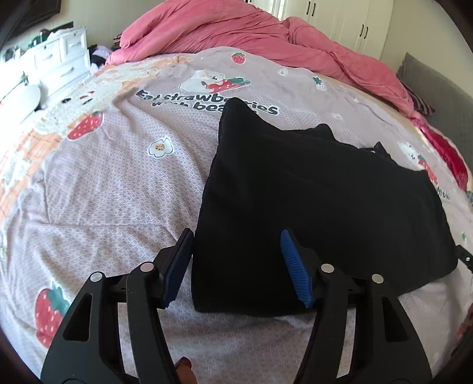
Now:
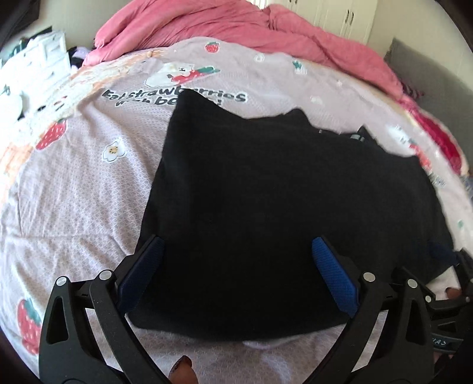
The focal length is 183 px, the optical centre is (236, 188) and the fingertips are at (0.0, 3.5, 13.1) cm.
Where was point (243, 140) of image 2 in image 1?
[283, 149]
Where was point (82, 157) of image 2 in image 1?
[124, 150]
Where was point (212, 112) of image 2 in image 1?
[256, 122]
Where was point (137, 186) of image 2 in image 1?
[188, 182]
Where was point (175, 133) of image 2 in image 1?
[226, 136]
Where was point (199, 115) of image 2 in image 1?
[246, 123]
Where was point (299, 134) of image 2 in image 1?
[328, 147]
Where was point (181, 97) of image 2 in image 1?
[229, 104]
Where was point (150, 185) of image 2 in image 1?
[202, 182]
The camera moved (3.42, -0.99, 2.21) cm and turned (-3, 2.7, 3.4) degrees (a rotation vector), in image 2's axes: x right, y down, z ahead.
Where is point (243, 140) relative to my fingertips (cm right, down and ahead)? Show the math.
In image 1: (283, 149)
Lens distortion: small
Corrected for the turn = (283, 149) rotated by (3, -2.7, -3.4) degrees = (272, 137)
Shift in x = 272 - 243 = 29 px
Pixels from centre = 272 - 236 = 36 px
Depth = (focal length · move right - pixels from centre · move ahead) / shift = (183 · 3.42 - 36 · 2.21) / 29 = (625.86 - 79.56) / 29 = 546.3 / 29 = 18.8 cm
Right of the camera ≈ 0.8 cm
Down from the camera ≈ -5.1 cm
From the fingertips = (right, down, depth) - fingertips = (0.8, -5.1, 18.8) - (0.0, 3.5, 13.1) = (0.8, -8.6, 5.7) cm
Is that point where the fingertips would close? no
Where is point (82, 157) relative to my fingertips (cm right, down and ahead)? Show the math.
In image 1: (124, 150)
Lens distortion: too large to triangulate
Estimated depth ≈ 15.4 cm
Right of the camera ≈ -17.8 cm
Down from the camera ≈ -3.6 cm
From the fingertips = (right, down, depth) - fingertips = (-17.8, -3.6, 15.4) - (0.0, 3.5, 13.1) = (-17.8, -7.1, 2.3) cm
Is that point where the fingertips would close? no
